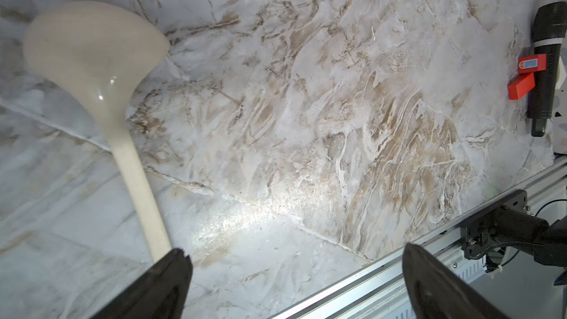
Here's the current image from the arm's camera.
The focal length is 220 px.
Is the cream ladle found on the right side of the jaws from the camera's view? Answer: No
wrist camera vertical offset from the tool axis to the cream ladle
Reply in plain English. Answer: 7.0 cm up.
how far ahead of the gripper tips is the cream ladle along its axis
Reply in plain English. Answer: Roughly 9.7 cm.
